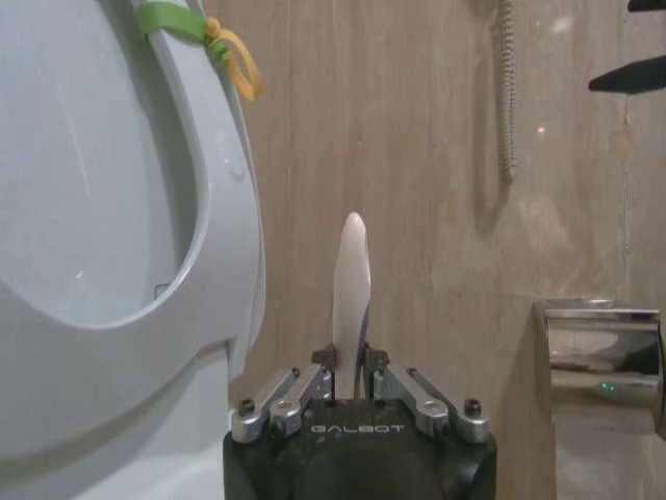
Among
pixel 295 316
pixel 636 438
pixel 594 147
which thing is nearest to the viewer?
pixel 636 438

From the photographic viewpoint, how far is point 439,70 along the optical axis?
25.65 inches

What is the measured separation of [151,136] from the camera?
1.240 ft

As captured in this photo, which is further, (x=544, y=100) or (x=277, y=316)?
(x=277, y=316)

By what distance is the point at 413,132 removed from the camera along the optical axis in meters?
0.667

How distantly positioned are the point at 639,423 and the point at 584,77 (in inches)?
16.05

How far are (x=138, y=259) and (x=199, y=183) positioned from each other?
0.085 m

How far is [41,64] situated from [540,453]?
0.775 m

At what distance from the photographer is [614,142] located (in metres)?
0.545

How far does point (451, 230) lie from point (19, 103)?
59.8cm

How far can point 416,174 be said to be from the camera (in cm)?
66.2

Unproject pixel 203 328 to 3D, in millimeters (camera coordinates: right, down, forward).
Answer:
(-139, 62, 356)

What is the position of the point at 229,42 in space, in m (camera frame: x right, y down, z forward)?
(-0.133, -0.195, 0.425)

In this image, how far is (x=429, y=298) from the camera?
64.9 cm

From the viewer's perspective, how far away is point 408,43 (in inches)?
26.57

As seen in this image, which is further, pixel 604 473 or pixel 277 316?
pixel 277 316

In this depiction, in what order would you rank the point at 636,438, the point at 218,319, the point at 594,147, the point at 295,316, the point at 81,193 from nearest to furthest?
the point at 81,193 → the point at 218,319 → the point at 636,438 → the point at 594,147 → the point at 295,316

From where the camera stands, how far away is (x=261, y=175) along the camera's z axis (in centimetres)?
79.5

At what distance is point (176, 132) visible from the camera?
15.02 inches

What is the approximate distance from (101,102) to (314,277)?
1.535 ft

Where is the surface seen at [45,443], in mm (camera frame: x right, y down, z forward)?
(-198, 100, 231)

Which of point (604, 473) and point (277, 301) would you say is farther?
point (277, 301)

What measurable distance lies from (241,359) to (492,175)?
488 mm
